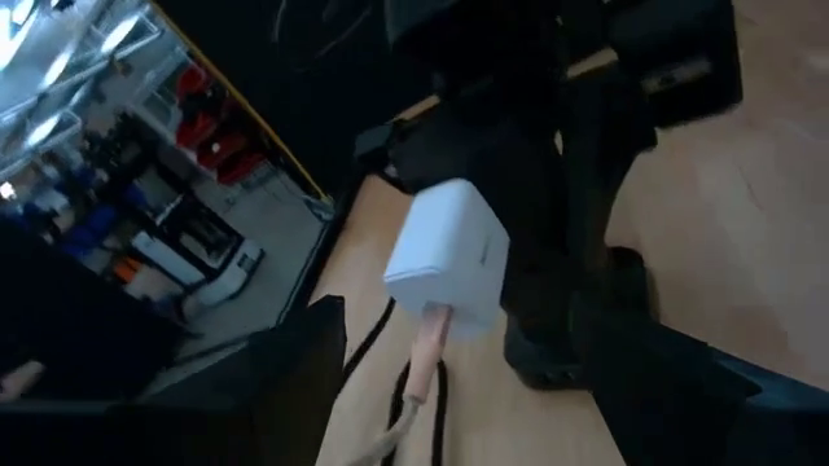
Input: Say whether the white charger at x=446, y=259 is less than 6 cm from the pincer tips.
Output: Yes.
